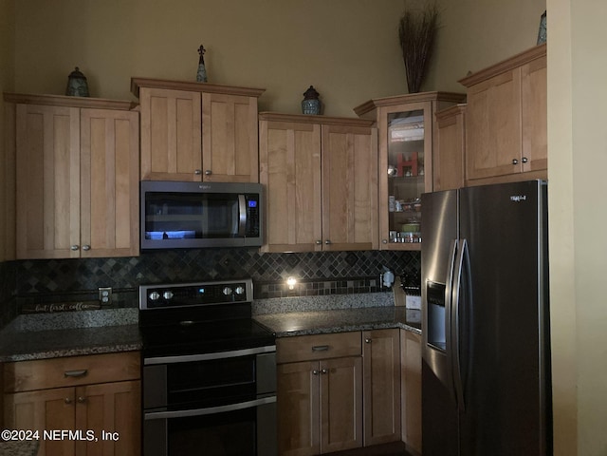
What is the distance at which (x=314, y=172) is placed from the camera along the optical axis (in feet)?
11.0

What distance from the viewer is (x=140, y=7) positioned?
10.8 feet

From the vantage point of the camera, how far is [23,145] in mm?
2730

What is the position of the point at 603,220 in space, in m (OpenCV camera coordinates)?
(1.17, -0.03, 1.84)

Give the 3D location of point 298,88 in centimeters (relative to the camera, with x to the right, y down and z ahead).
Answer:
(-4, -108, 368)

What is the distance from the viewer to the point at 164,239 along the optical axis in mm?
2934

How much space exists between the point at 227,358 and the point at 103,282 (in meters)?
1.05

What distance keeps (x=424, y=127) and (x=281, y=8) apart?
57.1 inches

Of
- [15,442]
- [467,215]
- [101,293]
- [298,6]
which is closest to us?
[15,442]

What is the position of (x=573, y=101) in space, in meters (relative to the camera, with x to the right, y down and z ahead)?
(1.03, -0.48, 1.82)

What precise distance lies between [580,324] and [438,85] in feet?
8.23

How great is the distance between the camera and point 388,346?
3.16 meters

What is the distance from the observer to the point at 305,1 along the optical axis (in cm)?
371

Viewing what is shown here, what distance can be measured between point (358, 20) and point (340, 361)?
8.83 ft

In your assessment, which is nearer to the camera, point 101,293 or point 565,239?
point 565,239

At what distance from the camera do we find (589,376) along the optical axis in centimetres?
180

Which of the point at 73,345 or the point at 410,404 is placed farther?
the point at 410,404

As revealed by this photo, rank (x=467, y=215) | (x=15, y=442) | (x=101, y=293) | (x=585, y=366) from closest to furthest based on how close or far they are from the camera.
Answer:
(x=15, y=442), (x=585, y=366), (x=467, y=215), (x=101, y=293)

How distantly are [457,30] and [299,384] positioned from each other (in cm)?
281

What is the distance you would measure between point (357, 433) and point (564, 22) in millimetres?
2561

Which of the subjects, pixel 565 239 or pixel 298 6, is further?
pixel 298 6

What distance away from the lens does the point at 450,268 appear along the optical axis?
2.39 m

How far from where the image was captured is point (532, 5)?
293 cm
